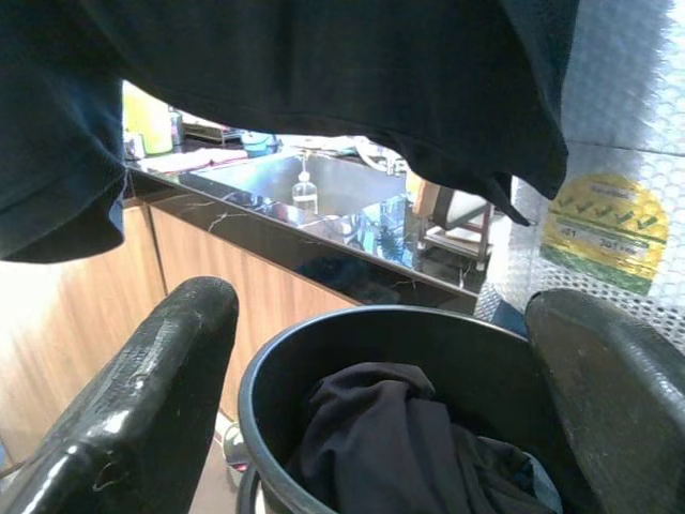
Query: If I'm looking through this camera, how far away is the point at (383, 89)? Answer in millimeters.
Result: 250 millimeters.
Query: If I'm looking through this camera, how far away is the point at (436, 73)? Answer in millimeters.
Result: 230 millimeters.
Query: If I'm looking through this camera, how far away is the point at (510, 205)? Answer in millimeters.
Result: 278 millimeters.
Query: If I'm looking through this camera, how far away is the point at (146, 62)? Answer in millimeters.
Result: 282 millimeters.
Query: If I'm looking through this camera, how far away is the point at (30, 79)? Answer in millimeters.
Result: 273 millimeters.
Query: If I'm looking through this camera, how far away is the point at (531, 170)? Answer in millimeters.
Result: 240 millimeters.
